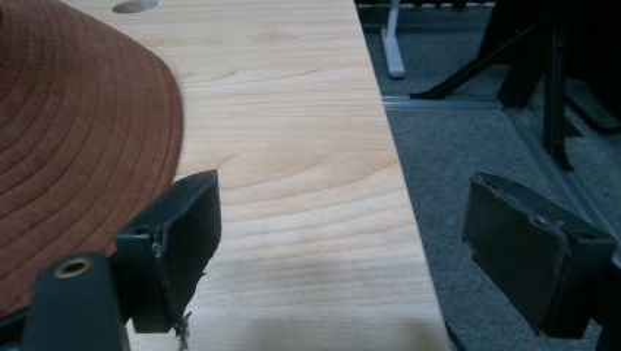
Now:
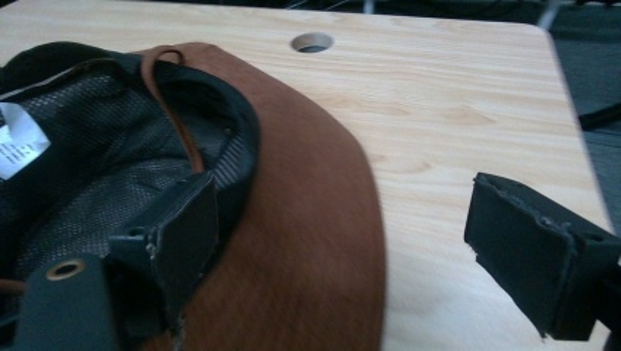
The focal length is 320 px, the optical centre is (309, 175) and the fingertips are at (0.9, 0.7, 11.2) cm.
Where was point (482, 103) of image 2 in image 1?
[289, 27]
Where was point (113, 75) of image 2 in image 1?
out of view
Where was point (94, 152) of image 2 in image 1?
out of view
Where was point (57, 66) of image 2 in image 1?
out of view
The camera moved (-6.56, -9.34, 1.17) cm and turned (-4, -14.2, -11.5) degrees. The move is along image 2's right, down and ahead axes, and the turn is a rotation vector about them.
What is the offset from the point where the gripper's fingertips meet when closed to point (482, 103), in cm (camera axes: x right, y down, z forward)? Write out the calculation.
Match in image 1: (289, 27)
Lens distortion: small
Without the rotation = (289, 27) rotated by (4, 14.2, 11.5) degrees = (404, 2)
Shift in y = 2 - 103 = -101 px
Pixels from centre = 2 - 175 = -173 px
Depth = (focal length × move down - pixels from centre × move ahead) / shift = (320 × (-9.34) - (-173) × 1.17) / (-101) = (-2988.8 - (-202.41)) / (-101) = -2786.39 / (-101) = 27.6 cm
Right of the camera = (x - centre x) × depth / focal length = (482 - 309) × 27.6 / 320 = 14.9 cm
Down from the camera = (y - centre y) × depth / focal length = (103 - 175) × 27.6 / 320 = -6.2 cm
From the fingertips = (right, down, depth) - fingertips = (14.9, -6.2, 27.6) - (0.9, 0.7, 11.2) = (14.0, -6.9, 16.4) cm
Between the fingers? no
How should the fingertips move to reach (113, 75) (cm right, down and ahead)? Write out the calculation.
Match in image 1: out of view, so can't triangulate
Depth by eye ≈ 20.7 cm
Right of the camera ≈ -12.9 cm
Down from the camera ≈ -6.6 cm
From the fingertips = (right, down, depth) - fingertips = (-12.9, -6.6, 20.7) - (0.9, 0.7, 11.2) = (-13.8, -7.3, 9.5) cm
Between the fingers? no
